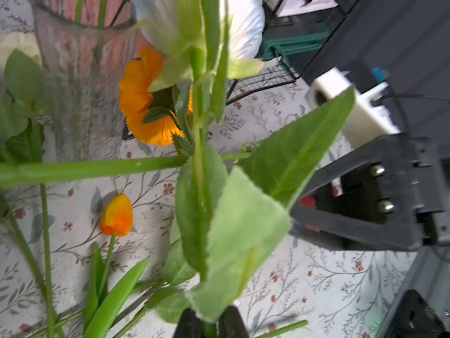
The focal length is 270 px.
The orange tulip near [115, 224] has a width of 1.2 inches.
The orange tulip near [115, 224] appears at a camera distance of 11.2 inches.
